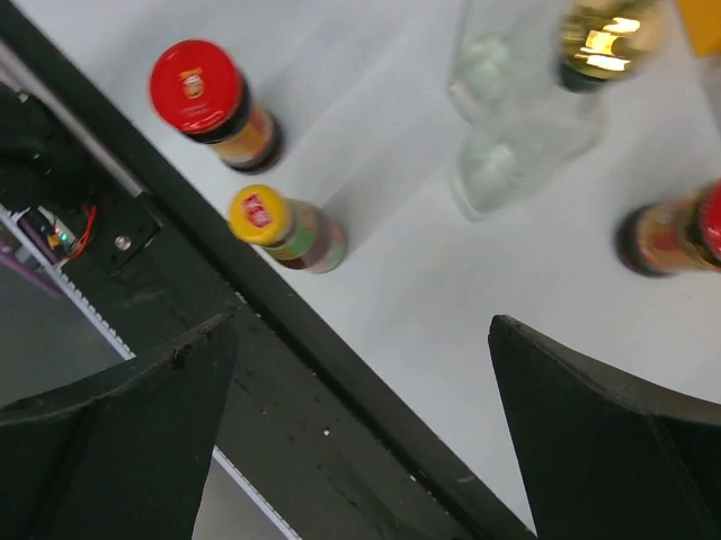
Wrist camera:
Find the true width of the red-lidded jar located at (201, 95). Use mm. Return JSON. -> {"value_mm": 56}
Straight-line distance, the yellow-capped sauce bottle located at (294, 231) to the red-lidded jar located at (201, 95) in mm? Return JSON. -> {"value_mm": 126}
